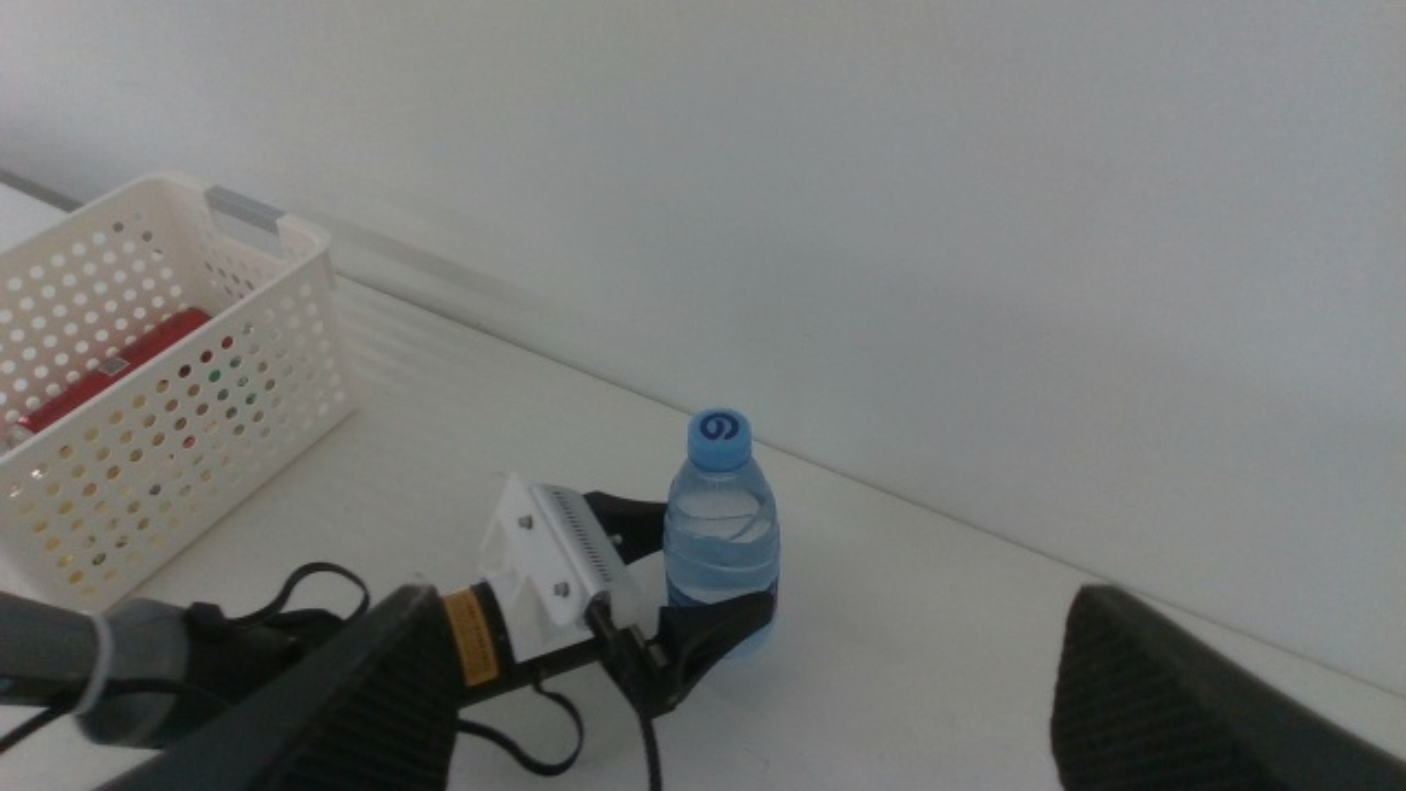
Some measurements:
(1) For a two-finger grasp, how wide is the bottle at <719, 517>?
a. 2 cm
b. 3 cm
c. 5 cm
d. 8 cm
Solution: c
